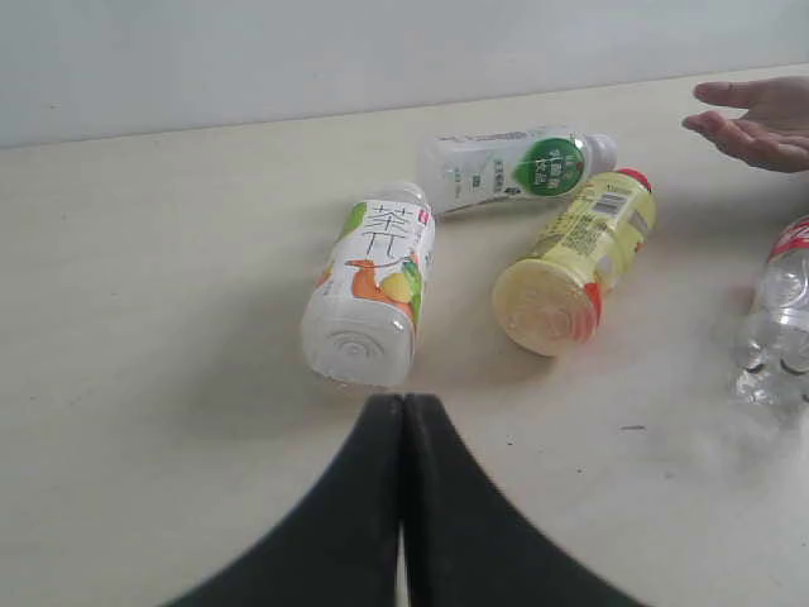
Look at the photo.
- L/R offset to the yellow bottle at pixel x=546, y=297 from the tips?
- That's 8.5 cm right.
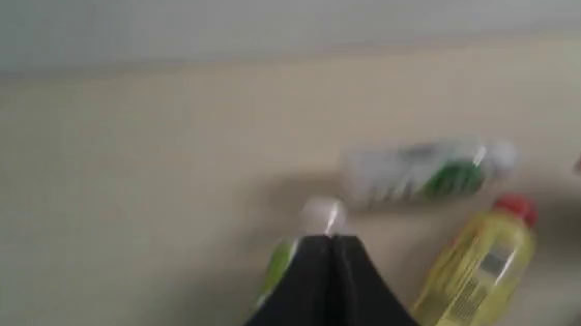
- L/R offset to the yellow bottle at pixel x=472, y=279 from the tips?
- That's 12.1 cm right.
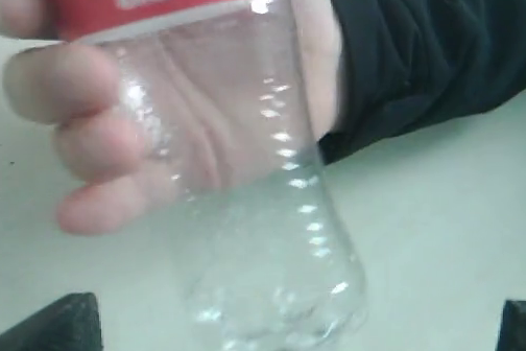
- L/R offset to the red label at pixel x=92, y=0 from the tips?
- That's 5.3 cm left.
